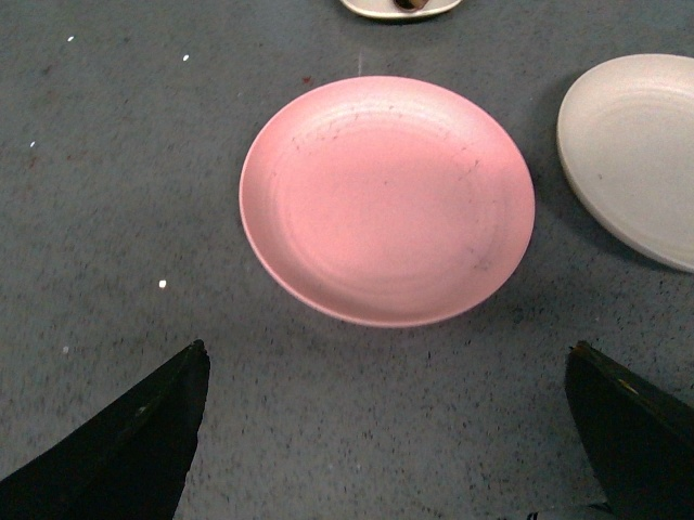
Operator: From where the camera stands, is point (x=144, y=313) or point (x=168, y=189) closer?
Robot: That's point (x=144, y=313).
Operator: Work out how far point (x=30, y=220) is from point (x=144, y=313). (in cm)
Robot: roughly 13.6 cm
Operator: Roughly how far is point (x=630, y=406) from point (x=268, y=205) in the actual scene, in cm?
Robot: It comes to 30.2 cm.
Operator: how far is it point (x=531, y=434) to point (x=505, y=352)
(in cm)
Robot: Somewhere around 5.6 cm.
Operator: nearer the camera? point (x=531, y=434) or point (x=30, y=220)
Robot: The nearer one is point (x=531, y=434).
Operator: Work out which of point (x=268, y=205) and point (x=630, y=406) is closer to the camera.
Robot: It's point (x=630, y=406).
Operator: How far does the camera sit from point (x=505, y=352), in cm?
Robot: It's roughly 30.5 cm from the lens.
